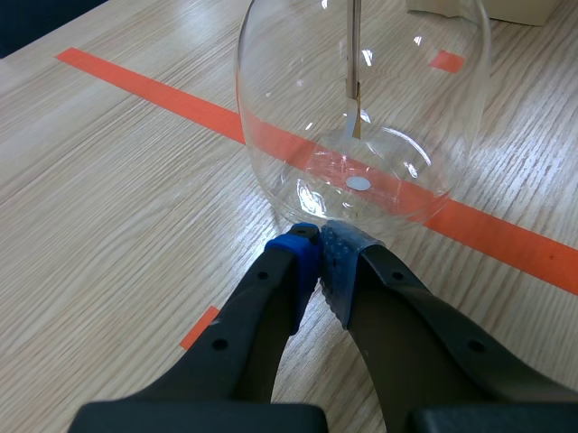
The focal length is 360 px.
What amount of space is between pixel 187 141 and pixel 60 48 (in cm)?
23.7

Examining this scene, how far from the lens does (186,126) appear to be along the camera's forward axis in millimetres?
232

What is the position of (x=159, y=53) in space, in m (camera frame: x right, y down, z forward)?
(-0.114, -0.147, 0.303)

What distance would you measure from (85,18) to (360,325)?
0.451m

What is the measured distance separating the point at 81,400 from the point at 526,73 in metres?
0.279

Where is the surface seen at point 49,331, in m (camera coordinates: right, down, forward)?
(-0.109, 0.049, 0.158)

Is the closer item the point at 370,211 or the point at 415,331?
the point at 415,331

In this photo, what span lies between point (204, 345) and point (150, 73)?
0.915ft

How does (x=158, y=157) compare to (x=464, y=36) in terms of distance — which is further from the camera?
(x=464, y=36)

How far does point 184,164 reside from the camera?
8.25 inches

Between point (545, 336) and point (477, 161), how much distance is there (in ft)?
0.286

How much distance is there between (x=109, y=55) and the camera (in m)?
0.318

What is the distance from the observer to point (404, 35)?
9.96 inches

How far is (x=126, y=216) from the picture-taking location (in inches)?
7.58

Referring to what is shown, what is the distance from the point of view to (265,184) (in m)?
0.188

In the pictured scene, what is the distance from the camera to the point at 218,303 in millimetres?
152

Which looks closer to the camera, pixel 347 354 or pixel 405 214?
pixel 347 354

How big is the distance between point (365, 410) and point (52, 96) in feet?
1.072

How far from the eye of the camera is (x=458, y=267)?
0.469 ft

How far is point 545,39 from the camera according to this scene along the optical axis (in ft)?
0.730

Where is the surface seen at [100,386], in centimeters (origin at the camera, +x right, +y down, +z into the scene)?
(-7.6, 6.5, 13.9)

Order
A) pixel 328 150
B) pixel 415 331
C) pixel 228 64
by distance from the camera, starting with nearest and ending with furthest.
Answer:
1. pixel 415 331
2. pixel 328 150
3. pixel 228 64

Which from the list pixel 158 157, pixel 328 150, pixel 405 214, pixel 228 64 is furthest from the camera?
pixel 228 64
